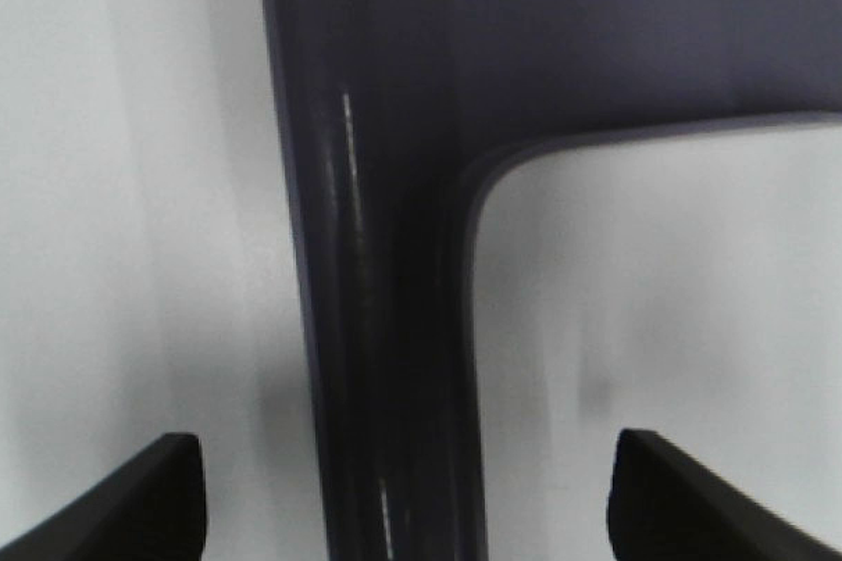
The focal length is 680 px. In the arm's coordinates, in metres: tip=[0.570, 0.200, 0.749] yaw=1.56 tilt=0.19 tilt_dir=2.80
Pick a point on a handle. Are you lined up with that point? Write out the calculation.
Handle: at (382, 345)
Spot straight below the gripper: (399, 441)
Offset right in the picture ≈ -0.003 m
Offset up in the picture ≈ 0.020 m
Picture right, in the arm's axes = (cos(yaw), sin(yaw)) = (cos(1.56), sin(1.56)) = (0.011, 1.000)
Picture up, in the arm's axes = (-sin(yaw), cos(yaw)) = (-1.000, 0.011)
Move = offset right * picture right + offset up * picture up = -0.003 * (0.011, 1.000) + 0.020 * (-1.000, 0.011) = (-0.020, -0.003) m
Goal = tip + move = (0.570, 0.200) + (-0.020, -0.003) = (0.550, 0.197) m
Length of the move = sqrt((-0.020)^2 + (-0.003)^2) = 0.02022 m
Lined up (within 0.02 m)? 0.02022 >= 0.02, so no
